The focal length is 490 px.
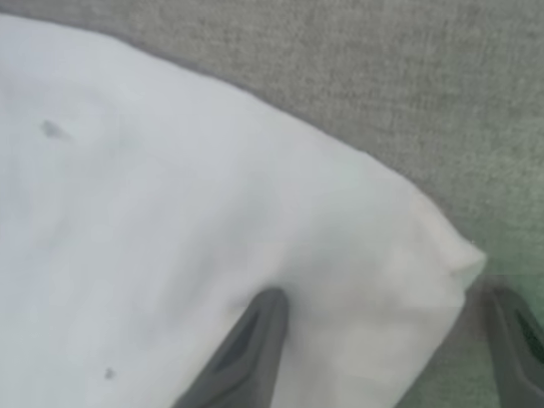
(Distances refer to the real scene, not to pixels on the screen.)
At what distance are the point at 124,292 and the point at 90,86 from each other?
0.042 metres

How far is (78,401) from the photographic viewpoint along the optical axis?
10.7cm

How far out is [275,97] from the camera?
10.1 cm

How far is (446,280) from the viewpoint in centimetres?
8.5

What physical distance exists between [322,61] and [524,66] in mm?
39

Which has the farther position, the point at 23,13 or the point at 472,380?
the point at 23,13

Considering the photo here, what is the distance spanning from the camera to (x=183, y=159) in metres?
0.101

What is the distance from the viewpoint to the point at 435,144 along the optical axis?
8.9 centimetres

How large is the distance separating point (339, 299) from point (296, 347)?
0.041 feet

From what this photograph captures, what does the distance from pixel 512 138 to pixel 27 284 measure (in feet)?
0.330

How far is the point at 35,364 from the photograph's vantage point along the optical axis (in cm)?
11.1

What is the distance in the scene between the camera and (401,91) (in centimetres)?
9.3

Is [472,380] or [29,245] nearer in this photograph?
[472,380]

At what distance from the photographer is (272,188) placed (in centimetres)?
9.4

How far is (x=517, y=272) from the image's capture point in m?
0.083

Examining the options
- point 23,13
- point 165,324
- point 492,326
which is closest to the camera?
point 492,326

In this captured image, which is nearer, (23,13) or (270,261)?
(270,261)

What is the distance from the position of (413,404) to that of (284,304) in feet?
0.100

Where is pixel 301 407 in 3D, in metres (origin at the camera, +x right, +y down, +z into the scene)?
(0.006, 0.039, 0.095)

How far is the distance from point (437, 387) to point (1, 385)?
9.0cm

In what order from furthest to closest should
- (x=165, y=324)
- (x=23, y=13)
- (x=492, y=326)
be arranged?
(x=23, y=13), (x=165, y=324), (x=492, y=326)

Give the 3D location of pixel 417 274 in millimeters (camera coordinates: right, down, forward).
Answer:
(26, 13, 85)

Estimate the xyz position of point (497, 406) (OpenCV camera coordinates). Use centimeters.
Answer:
(4.0, 3.7, 8.3)
